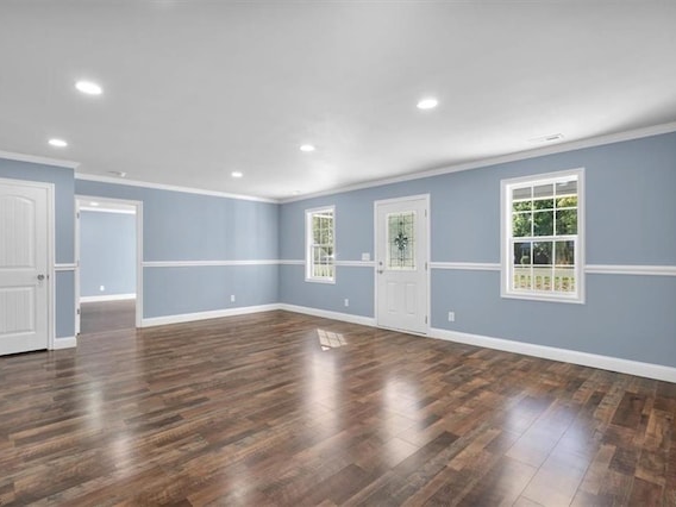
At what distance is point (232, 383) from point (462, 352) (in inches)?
110

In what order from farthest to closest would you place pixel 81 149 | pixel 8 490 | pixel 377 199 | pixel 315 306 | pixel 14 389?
pixel 315 306
pixel 377 199
pixel 81 149
pixel 14 389
pixel 8 490

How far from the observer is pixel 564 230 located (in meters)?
4.24

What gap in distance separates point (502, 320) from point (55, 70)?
5.10m

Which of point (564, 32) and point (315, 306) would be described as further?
point (315, 306)

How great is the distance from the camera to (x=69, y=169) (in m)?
4.90

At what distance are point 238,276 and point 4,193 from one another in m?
3.90

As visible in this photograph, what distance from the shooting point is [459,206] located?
516 centimetres

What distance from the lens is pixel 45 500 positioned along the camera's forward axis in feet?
5.84

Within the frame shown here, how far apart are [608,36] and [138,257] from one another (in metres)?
6.53

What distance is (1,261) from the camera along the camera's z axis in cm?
438

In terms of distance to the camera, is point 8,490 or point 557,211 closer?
point 8,490

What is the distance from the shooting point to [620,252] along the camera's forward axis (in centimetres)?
384

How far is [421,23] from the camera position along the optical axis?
1.95m

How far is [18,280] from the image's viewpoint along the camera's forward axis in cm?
448

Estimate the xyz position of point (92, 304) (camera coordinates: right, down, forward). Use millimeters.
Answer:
(-6284, 1293, 9141)

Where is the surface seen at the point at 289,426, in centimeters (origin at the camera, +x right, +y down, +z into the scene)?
(-35, 125, 260)

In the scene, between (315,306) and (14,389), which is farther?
(315,306)

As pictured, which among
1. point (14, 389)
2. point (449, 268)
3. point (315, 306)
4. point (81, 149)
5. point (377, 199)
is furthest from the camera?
point (315, 306)

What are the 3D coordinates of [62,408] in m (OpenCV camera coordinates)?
(-2.20, 1.24, 2.85)

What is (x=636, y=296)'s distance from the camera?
12.3 feet

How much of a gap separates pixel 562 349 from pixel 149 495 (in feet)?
14.0

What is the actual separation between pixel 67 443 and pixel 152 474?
79 cm
